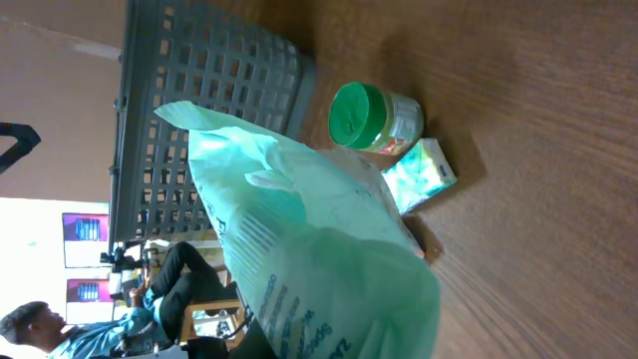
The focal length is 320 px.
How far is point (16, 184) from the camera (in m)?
0.745
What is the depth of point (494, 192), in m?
0.279
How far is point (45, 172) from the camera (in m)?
0.761
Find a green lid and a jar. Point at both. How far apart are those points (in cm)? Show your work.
Green lid: at (357, 109), depth ≈ 31.8 cm
Jar: at (375, 119), depth ≈ 30.8 cm
Offset in the image plane ≈ 2.0 cm
Depth offset = 31.8 − 30.8 = 1.0 cm
Total distance = √(offset in the image plane² + depth offset²) = √(2.0² + 1.0²) = 2.2 cm
